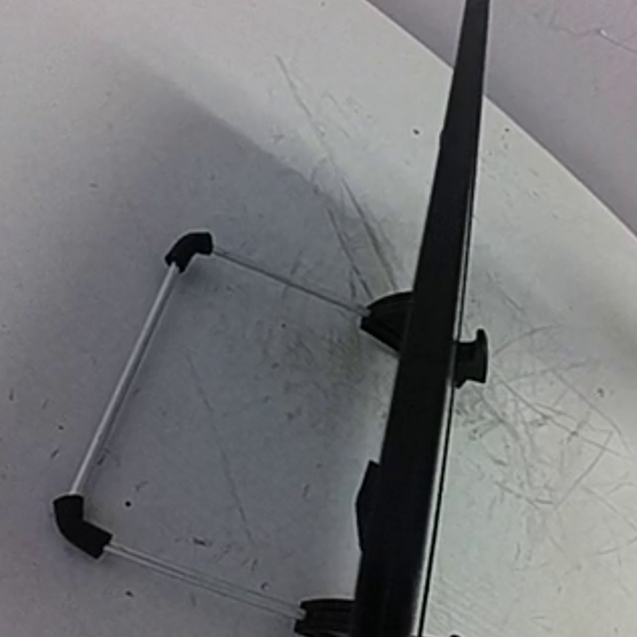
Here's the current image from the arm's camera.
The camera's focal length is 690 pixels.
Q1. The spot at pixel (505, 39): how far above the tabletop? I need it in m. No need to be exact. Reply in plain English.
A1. It's 0.04 m up.

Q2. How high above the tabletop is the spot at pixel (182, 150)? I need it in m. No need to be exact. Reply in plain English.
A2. Its height is 0.00 m.

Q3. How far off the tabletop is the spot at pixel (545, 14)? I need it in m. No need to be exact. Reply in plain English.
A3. It's 0.09 m up.

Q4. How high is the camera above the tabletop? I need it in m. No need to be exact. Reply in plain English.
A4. The camera is at 0.25 m.

